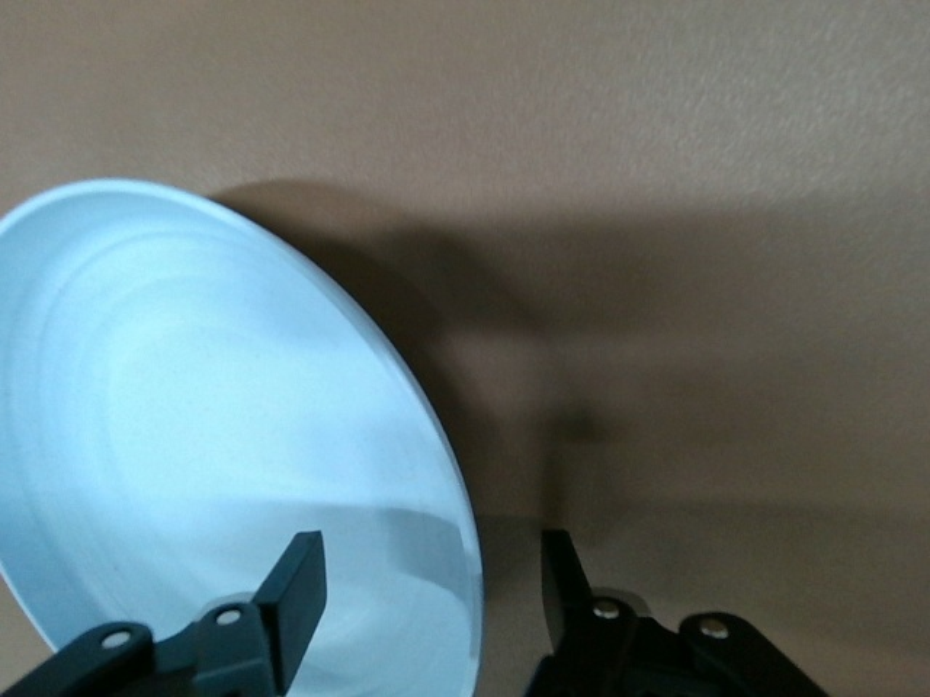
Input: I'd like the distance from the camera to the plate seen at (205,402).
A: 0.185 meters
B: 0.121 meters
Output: A
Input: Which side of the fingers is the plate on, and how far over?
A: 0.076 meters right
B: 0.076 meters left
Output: B
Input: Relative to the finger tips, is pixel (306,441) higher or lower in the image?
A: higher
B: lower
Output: A
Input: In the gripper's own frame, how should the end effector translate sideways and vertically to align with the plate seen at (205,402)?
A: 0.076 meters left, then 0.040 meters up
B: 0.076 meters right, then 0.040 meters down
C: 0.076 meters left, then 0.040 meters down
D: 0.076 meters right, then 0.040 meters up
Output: A
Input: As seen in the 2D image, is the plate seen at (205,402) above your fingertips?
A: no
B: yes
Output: B
